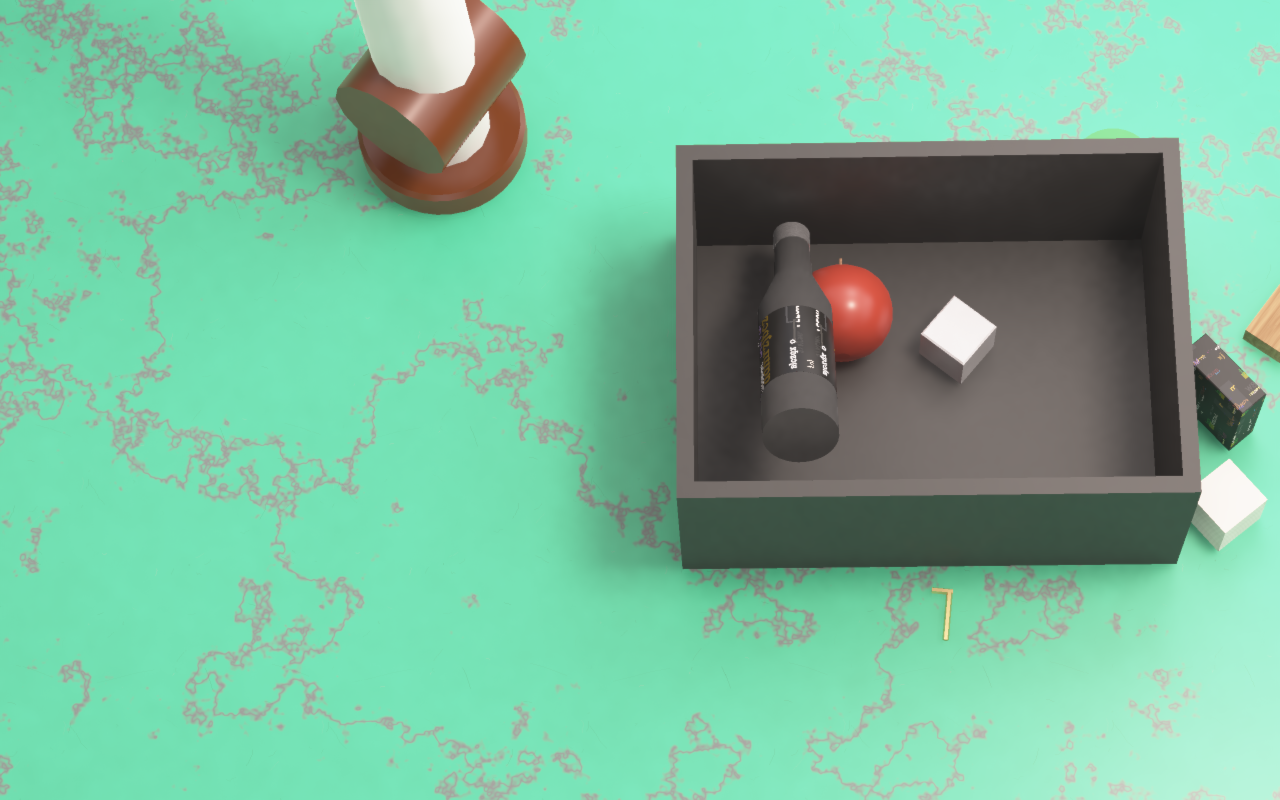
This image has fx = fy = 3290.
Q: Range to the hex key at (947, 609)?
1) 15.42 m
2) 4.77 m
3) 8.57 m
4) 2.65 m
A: 4) 2.65 m
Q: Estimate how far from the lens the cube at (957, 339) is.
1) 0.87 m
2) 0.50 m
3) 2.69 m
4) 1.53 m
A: 3) 2.69 m
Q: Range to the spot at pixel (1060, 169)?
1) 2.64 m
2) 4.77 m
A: 1) 2.64 m
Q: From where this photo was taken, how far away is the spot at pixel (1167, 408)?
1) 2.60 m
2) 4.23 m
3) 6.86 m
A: 1) 2.60 m
